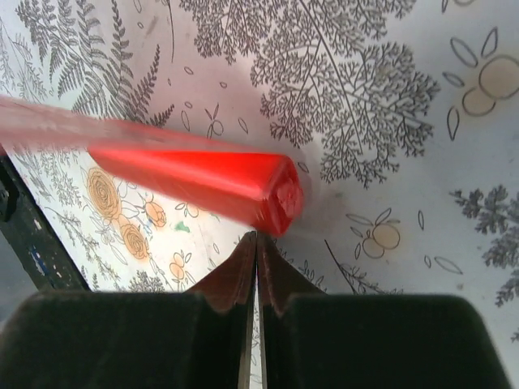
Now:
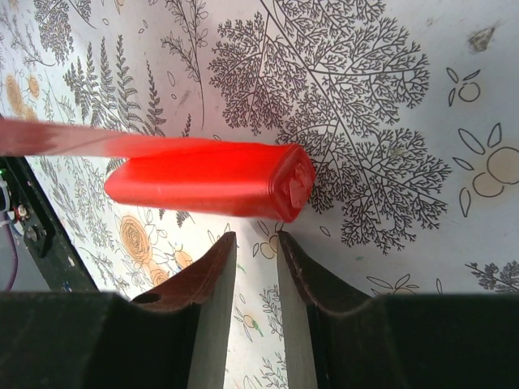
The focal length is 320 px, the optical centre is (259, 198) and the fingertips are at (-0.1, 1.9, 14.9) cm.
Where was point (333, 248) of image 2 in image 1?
[312, 185]
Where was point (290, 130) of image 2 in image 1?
[268, 55]
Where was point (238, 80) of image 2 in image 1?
[210, 0]
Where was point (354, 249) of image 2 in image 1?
[334, 185]
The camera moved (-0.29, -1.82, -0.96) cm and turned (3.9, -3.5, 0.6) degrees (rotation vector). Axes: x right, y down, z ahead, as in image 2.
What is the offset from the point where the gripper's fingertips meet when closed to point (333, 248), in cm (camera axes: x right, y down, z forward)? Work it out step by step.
Same point in image 1: (312, 185)
Lens distortion: small
With the camera's turn undone = (312, 185) rotated by (-3.9, 3.5, -0.6) degrees = (332, 206)
Disparity in y = 206 - 248 = -42 px
Pixels from centre = 206 - 198 = 8 px
Depth = (focal length * move down - pixels from centre * move ahead) / disparity = (320 * (-1.82) - 8 * (-0.96)) / (-42) = (-582.4 - (-7.68)) / (-42) = -574.72 / (-42) = 13.7 cm
Right of the camera = (x - centre x) * depth / focal length = (333 - 259) * 13.7 / 320 = 3.2 cm
Down from the camera = (y - centre y) * depth / focal length = (248 - 198) * 13.7 / 320 = 2.1 cm
From the fingertips = (right, down, depth) - fingertips = (3.2, 2.1, 13.7) - (-0.1, 1.9, 14.9) = (3.3, 0.2, -1.2) cm
If I closed now, would that point be between the fingertips? maybe
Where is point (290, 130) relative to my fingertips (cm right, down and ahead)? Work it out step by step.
Same point in image 1: (268, 55)
Lens distortion: small
With the camera's turn undone = (268, 55) rotated by (-3.9, 3.5, -0.6) degrees = (286, 80)
Disparity in y = 80 - 130 = -50 px
Pixels from centre = 80 - 198 = -118 px
Depth = (focal length * move down - pixels from centre * move ahead) / disparity = (320 * (-1.82) - (-118) * (-0.96)) / (-50) = (-582.4 - 113.28) / (-50) = -695.68 / (-50) = 13.9 cm
Right of the camera = (x - centre x) * depth / focal length = (290 - 259) * 13.9 / 320 = 1.3 cm
Down from the camera = (y - centre y) * depth / focal length = (130 - 198) * 13.9 / 320 = -3.0 cm
From the fingertips = (right, down, depth) - fingertips = (1.3, -3.0, 13.9) - (-0.1, 1.9, 14.9) = (1.4, -4.9, -1.0) cm
If I closed now, would that point be between the fingertips? no
